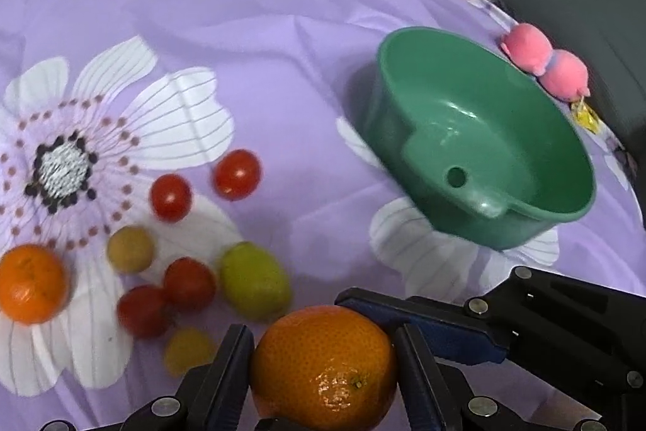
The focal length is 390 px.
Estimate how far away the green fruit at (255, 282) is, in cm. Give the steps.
True size ≈ 3.3 cm
Edge pixels: (229, 304), (279, 262)
Size in pixels = √((279 − 229)² + (304 − 262)²) = 65 px
Depth = focal length × true size ÷ size in pixels = 390 × 3.3 ÷ 65 = 19.8 cm
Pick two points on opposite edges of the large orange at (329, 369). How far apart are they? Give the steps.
True size ≈ 4.2 cm
Edge pixels: (256, 348), (395, 389)
Size in pixels = √((395 − 256)² + (389 − 348)²) = 145 px
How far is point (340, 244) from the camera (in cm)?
23.1
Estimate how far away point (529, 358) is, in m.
0.114
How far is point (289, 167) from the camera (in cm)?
25.0
